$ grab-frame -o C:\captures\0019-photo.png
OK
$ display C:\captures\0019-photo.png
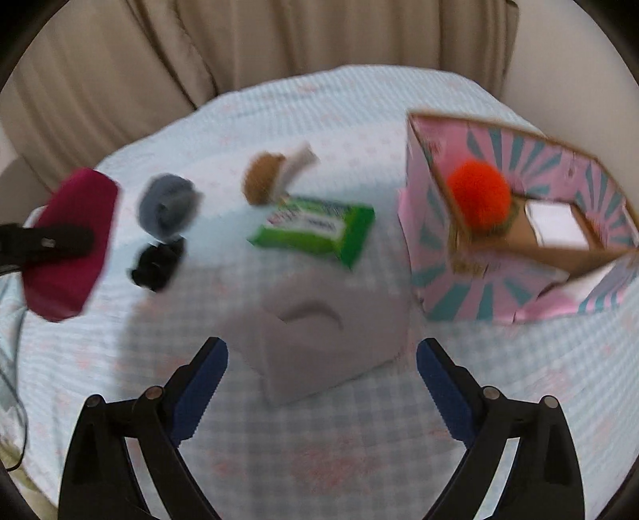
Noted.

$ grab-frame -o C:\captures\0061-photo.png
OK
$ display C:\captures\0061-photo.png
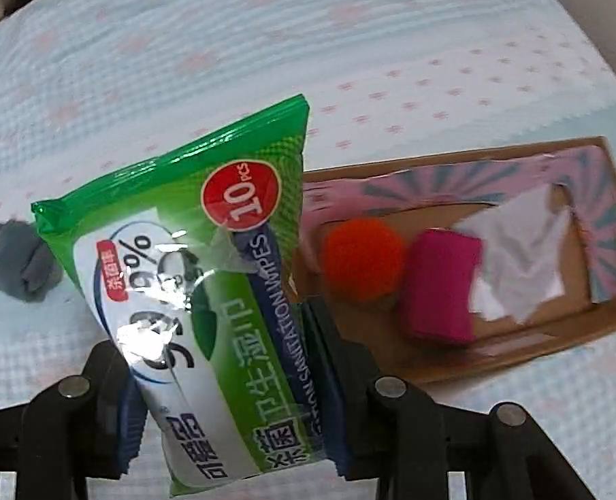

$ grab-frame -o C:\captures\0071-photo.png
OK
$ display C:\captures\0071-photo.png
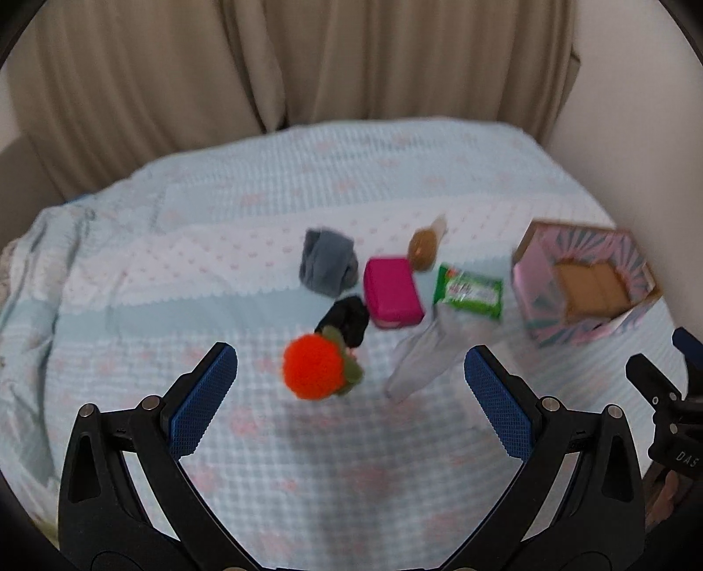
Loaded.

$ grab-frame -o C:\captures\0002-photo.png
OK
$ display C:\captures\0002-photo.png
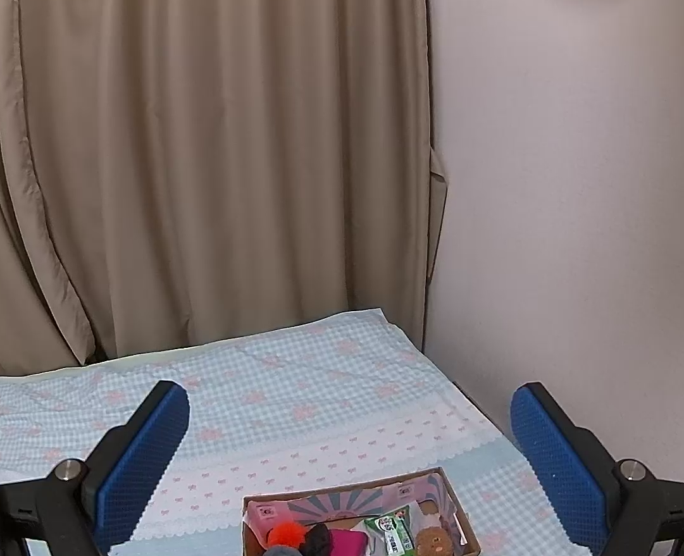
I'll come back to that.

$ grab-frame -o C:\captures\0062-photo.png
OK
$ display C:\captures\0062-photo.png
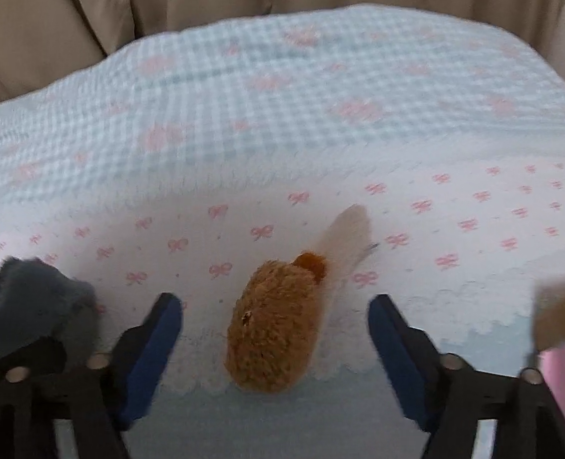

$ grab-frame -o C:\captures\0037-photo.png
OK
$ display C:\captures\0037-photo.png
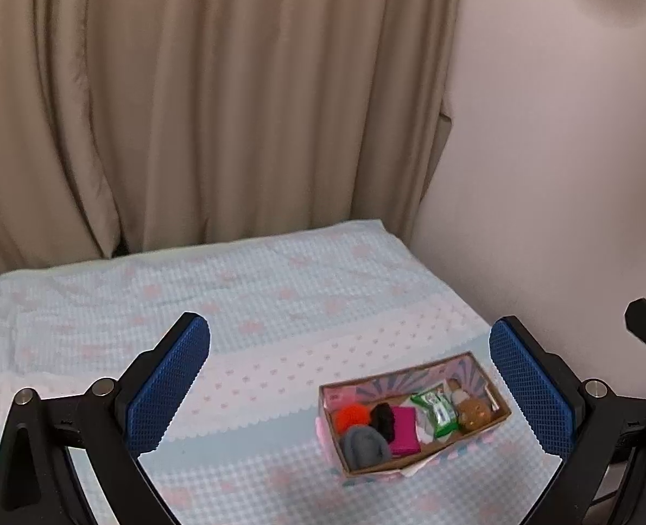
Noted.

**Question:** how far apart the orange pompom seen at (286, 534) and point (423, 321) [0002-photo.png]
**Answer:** Approximately 83.8 cm

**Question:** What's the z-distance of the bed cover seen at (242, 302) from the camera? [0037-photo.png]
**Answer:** Approximately 84.5 cm

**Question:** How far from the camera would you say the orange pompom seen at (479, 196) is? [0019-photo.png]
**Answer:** Approximately 16.8 cm

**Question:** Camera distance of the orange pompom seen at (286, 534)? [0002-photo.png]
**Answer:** Approximately 46.8 cm

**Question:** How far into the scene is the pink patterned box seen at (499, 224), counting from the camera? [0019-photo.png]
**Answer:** Approximately 17.0 cm

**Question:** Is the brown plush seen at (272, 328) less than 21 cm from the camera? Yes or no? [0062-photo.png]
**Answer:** Yes

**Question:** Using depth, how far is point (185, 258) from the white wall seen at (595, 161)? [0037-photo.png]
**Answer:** Approximately 108.1 cm

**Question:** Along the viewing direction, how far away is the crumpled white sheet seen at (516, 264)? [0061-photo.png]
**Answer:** Approximately 37.7 cm

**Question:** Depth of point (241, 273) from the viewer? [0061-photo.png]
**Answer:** Approximately 8.3 cm

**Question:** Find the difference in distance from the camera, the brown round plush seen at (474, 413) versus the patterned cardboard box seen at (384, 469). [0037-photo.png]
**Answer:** Approximately 8.4 cm

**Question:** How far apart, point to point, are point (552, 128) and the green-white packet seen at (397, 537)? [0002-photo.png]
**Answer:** Approximately 73.7 cm

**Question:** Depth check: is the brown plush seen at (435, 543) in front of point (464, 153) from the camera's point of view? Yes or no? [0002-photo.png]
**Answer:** Yes

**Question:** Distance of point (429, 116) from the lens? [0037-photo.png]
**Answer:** Approximately 97.2 cm

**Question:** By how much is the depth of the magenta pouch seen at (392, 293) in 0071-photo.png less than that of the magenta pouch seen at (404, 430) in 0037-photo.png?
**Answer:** 18.8 cm

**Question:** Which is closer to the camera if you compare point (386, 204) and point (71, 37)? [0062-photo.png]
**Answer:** Point (386, 204)

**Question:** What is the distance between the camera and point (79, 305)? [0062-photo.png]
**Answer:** Approximately 15.5 cm

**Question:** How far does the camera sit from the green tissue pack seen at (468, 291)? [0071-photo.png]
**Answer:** Approximately 37.6 cm

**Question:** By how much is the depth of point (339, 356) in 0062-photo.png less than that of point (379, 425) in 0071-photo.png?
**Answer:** 13.5 cm

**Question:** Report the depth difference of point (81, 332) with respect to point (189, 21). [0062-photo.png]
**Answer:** Approximately -30.7 cm

